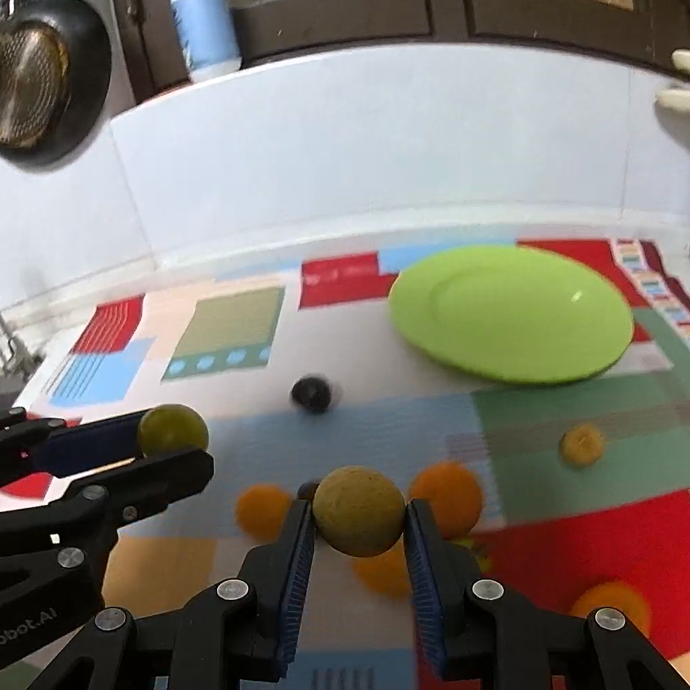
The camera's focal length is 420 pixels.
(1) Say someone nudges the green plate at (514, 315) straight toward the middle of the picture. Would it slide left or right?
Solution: Left.
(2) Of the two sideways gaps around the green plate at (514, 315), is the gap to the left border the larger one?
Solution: Yes.
